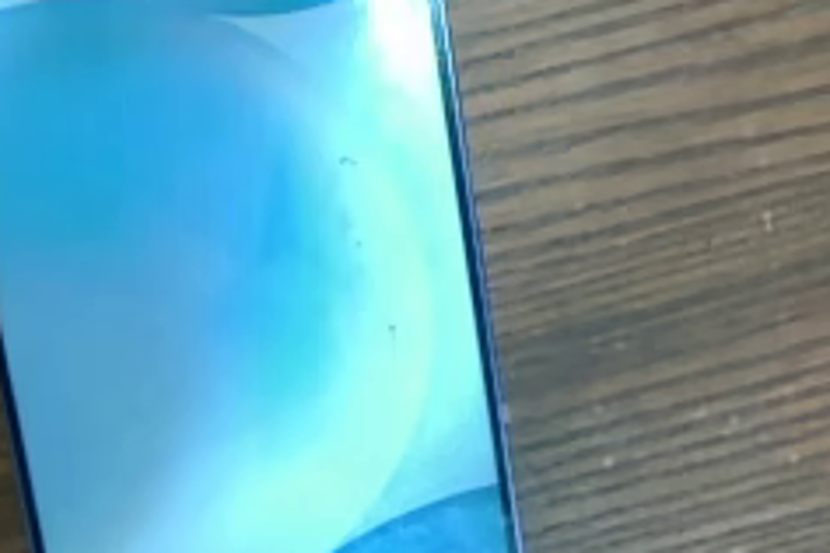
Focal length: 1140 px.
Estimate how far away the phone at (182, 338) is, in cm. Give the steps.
Real span ≈ 7.4 cm
Opposite edges: (2, 365), (480, 295)
Apparent span = √((480 − 2)² + (365 − 295)²) = 483 px
Depth = focal length × real span / apparent span = 1140 × 7.4 / 483 = 17.5 cm
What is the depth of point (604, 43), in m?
0.18
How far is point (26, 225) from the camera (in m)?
0.17
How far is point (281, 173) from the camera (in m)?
0.17
